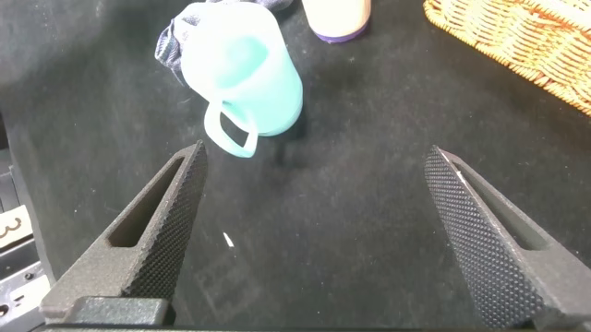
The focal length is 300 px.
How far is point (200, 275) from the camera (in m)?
0.27
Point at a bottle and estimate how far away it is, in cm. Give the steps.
Pixel: (337, 17)
Edges: (308, 21), (367, 21)
Apparent size = 367 - 308 = 59 px
True size ≈ 5.7 cm
Depth = focal length * true size / apparent size = 300 * 5.7 / 59 = 29.0 cm
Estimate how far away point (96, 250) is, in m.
0.08
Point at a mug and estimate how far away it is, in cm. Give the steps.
Pixel: (236, 65)
Edges: (200, 93), (289, 56)
Apparent size = sqrt((289 - 200)^2 + (93 - 56)^2) = 96 px
True size ≈ 7.3 cm
Depth = focal length * true size / apparent size = 300 * 7.3 / 96 = 22.8 cm
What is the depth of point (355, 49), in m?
0.29
